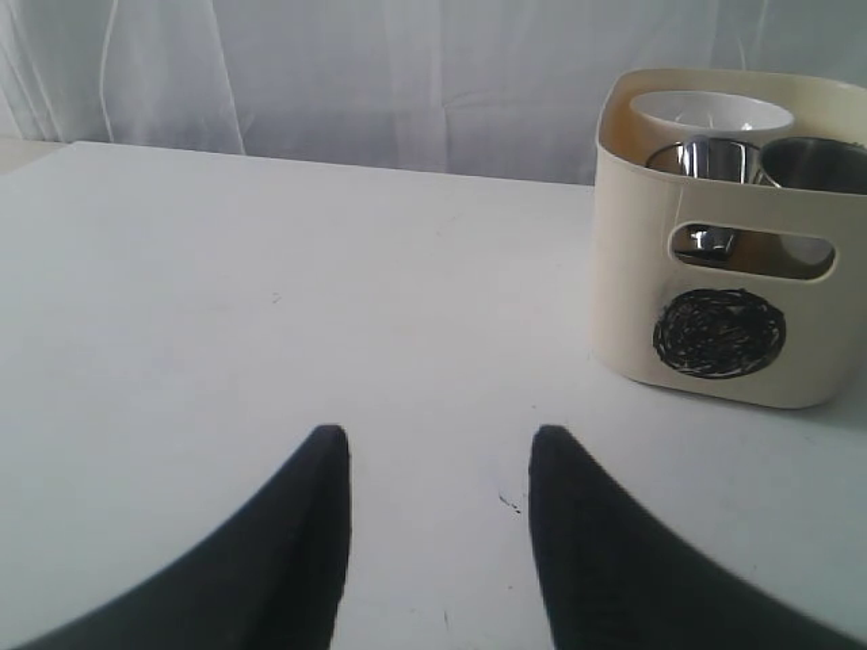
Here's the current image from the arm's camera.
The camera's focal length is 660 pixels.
tool tip to the circle bin at <732, 340>, distance please
Roughly is fine. Say it as you would aloud.

Thirty-four centimetres.

